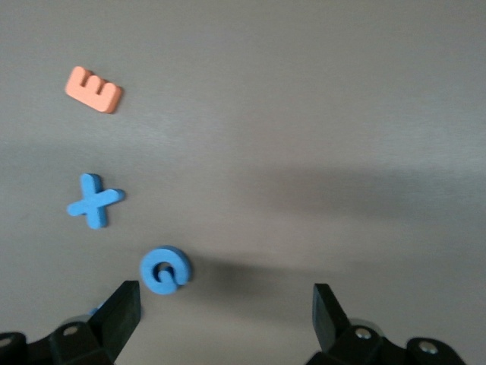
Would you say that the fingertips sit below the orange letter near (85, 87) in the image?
Yes.
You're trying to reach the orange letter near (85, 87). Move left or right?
Left for the orange letter near (85, 87).
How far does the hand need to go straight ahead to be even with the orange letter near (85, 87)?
Looks like 3.9 centimeters.
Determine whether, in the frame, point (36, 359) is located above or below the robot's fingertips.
In the frame, point (36, 359) is below the robot's fingertips.
